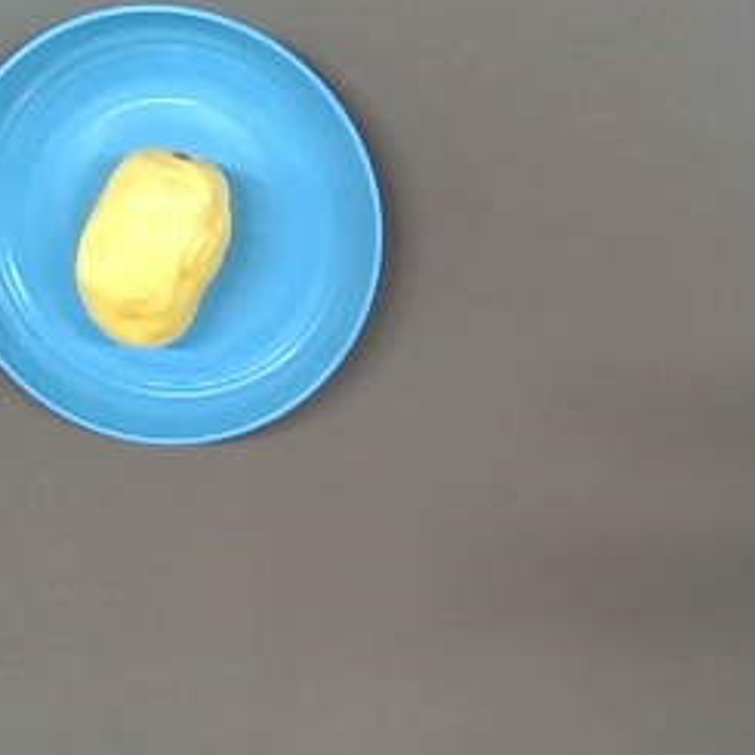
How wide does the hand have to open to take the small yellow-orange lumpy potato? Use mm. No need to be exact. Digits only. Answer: 59
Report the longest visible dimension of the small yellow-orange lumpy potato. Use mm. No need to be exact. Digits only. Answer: 87
